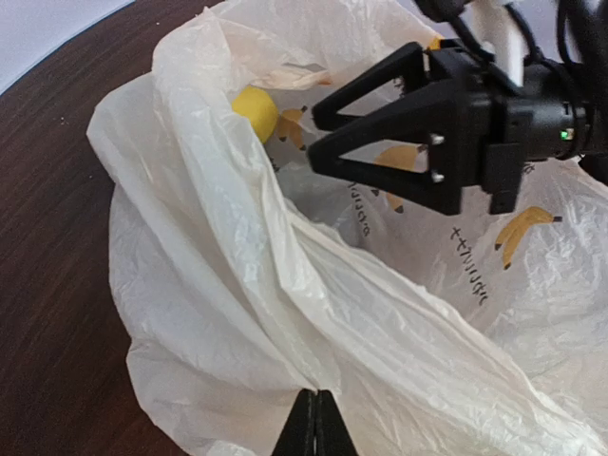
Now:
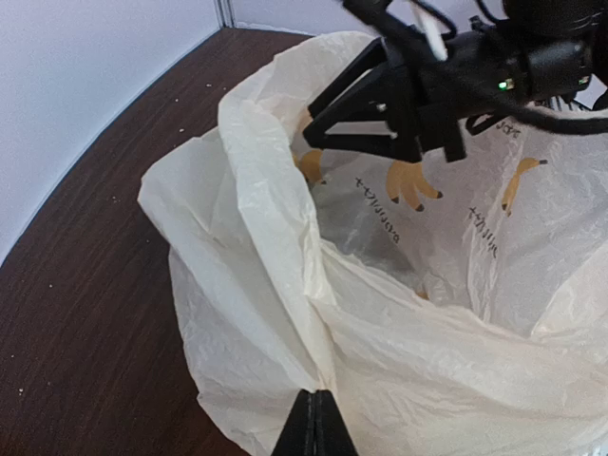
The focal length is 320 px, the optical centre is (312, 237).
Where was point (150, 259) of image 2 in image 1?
[90, 199]
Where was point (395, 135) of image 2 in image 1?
moved
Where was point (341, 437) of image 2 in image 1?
on the gripper
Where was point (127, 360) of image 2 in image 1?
[48, 317]
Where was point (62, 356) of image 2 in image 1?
out of view
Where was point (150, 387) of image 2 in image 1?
[71, 353]
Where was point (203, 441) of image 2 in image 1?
[128, 425]
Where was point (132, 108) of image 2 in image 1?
[107, 22]
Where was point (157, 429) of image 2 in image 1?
[75, 404]
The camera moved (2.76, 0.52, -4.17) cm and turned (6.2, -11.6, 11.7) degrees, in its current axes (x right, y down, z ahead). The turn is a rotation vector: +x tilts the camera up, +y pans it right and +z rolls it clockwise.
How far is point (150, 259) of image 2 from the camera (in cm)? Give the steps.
Match in image 1: (90, 199)
Lens distortion: too large to triangulate
Depth by eye ≈ 32.0 cm
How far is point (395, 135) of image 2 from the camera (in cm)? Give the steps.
Match in image 1: it moved, so can't triangulate
Depth by eye ≈ 19.2 cm
